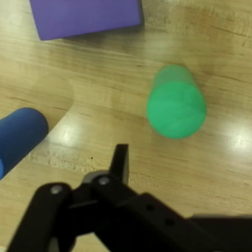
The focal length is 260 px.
am i right that the surface at (78, 178) is further from camera than the grn cyl at pixel (177, 108)
yes
am i right that the surface at (87, 126) is further from camera than the surface at (21, 203)
no
The surface at (156, 196) — depth, in inches? Just the number.
11.2
What distance separates the surface at (242, 40) from the camera, in inches? Just the number.
8.3
Under 6 inches from the camera, the surface at (232, 17)?
no
Find the distance between the grn cyl at pixel (177, 108) and the surface at (21, 203). Give it in inches. Just the number.
9.4
